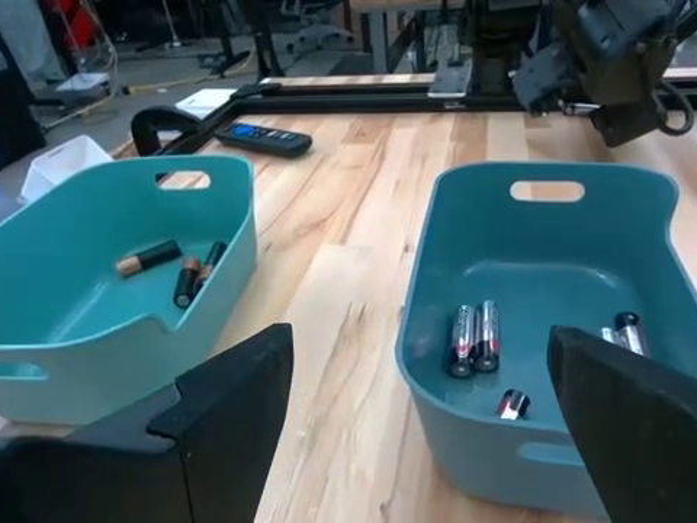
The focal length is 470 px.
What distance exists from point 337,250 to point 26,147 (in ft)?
12.33

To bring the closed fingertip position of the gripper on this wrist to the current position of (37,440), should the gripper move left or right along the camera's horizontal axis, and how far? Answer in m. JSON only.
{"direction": "left", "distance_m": 0.042}

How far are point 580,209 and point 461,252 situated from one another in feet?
0.28

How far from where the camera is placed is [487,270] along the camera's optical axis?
33.8 cm

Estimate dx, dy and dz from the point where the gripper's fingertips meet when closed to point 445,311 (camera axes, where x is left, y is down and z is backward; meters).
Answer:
(-0.046, 0.013, -0.197)

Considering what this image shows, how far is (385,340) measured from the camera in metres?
0.30

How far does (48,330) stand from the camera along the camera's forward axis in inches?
13.18

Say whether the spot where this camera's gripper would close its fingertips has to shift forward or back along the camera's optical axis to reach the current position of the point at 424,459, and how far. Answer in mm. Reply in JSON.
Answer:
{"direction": "forward", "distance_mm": 124}

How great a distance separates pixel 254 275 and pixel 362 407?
0.16 m

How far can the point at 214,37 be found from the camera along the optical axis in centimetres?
495.9

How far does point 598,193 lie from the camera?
0.979 ft

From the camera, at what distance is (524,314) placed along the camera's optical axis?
0.30 m

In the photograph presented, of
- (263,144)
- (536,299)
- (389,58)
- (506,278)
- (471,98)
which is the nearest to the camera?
(536,299)

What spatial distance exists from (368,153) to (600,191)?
299mm

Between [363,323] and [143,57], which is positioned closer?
[363,323]

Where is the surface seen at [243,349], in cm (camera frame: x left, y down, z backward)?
(2.0, 1.7, -9.0)

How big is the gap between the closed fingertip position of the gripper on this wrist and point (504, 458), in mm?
97

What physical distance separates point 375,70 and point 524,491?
2.03m

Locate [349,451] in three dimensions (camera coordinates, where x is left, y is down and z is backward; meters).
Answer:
(-0.001, 0.098, -0.242)

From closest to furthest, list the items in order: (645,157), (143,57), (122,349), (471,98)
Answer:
(122,349) → (645,157) → (471,98) → (143,57)

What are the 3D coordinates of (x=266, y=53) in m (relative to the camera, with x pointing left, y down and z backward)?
(0.618, -1.587, -3.637)

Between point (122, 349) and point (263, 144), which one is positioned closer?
point (122, 349)

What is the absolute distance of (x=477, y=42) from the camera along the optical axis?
58.6 cm

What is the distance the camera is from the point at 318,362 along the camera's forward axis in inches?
11.61

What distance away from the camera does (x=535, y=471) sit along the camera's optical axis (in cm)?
17.8

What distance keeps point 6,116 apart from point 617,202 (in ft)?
12.57

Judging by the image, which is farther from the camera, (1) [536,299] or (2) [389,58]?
(2) [389,58]
